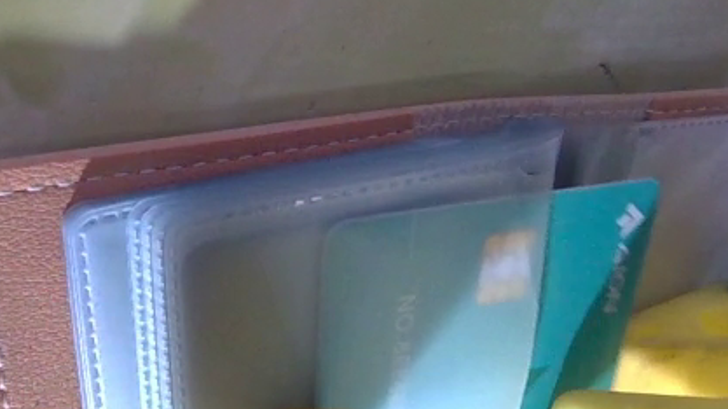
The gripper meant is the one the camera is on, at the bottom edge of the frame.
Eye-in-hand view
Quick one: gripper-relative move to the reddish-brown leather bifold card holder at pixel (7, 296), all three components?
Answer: Left by 0.033m, up by 0.026m, back by 0.010m
